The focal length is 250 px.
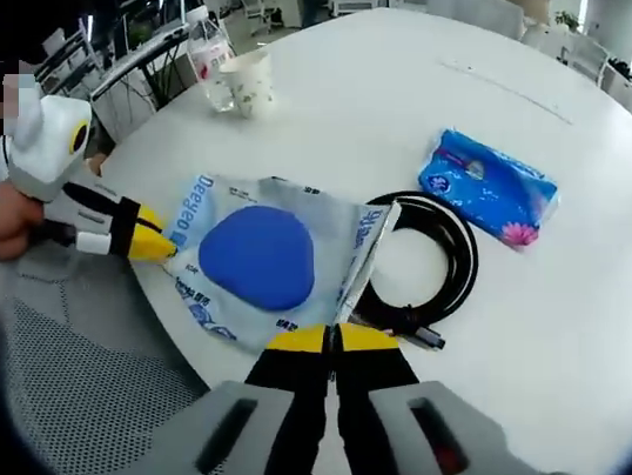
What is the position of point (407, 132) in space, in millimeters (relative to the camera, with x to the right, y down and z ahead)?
(104, -118, 251)

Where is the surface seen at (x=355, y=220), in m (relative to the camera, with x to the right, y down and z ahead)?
(0.029, -0.013, 0.184)

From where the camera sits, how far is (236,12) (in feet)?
9.690

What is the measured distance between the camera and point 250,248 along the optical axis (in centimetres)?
19.0

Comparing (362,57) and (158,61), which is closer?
(362,57)

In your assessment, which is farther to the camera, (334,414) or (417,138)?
(417,138)

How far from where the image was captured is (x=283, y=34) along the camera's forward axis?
2.853 meters

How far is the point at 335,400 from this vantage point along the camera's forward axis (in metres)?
0.140

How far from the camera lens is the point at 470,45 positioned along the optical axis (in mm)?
404

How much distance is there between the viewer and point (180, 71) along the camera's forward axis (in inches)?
54.59

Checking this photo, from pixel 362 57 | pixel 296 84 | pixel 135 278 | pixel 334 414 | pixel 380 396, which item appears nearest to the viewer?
pixel 380 396

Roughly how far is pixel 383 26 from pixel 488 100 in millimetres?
480

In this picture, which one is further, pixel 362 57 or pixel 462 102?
pixel 362 57

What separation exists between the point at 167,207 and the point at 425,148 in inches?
11.83

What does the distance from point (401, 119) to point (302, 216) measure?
18.2cm

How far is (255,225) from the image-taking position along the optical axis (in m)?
0.198

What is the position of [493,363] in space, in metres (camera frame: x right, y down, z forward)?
(0.125, 0.096, 0.127)

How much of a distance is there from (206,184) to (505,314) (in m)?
0.292

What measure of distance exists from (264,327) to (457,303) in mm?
136

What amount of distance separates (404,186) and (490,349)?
0.527 ft

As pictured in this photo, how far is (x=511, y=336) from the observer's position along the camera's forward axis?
133 millimetres

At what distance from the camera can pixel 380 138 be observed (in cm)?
25.2

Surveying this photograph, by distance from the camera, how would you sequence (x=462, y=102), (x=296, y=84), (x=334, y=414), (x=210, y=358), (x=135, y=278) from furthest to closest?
(x=296, y=84)
(x=462, y=102)
(x=135, y=278)
(x=210, y=358)
(x=334, y=414)
